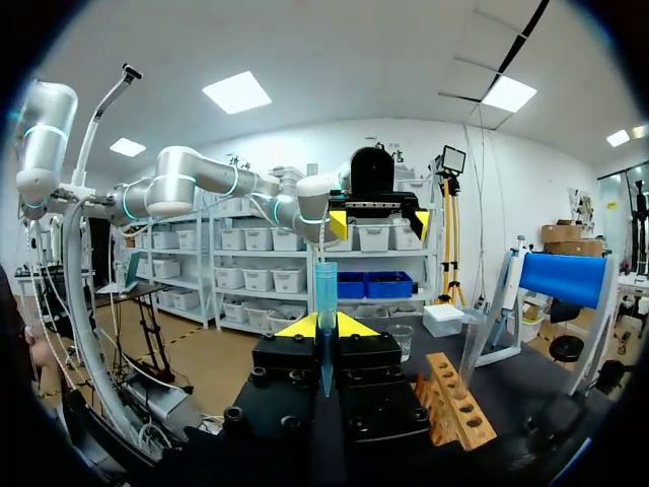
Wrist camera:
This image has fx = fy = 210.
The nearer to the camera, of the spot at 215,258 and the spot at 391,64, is the spot at 391,64.
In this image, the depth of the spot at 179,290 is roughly 2.42 metres.
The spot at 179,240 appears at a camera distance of 2.21 metres.
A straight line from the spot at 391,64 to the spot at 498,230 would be 2.34 metres long.
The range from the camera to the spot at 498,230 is 2.14 metres.
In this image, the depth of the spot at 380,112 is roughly 2.30 metres.
